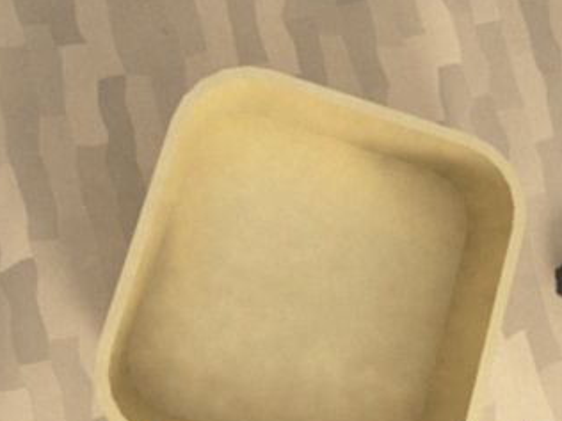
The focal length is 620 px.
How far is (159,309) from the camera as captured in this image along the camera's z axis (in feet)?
0.839

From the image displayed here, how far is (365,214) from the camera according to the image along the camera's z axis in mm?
269

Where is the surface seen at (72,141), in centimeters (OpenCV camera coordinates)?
(-8.7, -2.9, 26.4)

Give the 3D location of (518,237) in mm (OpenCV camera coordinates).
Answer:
(88, 10, 227)

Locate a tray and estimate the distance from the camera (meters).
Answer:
[313, 292], 0.262 meters

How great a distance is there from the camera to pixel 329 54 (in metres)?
0.280

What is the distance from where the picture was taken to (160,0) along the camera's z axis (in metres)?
0.275

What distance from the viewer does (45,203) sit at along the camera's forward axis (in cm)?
26.0

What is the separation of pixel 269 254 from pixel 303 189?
3.2cm

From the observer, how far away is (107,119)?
0.267m

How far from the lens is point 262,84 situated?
0.229 metres

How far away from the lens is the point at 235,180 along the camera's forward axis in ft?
0.871
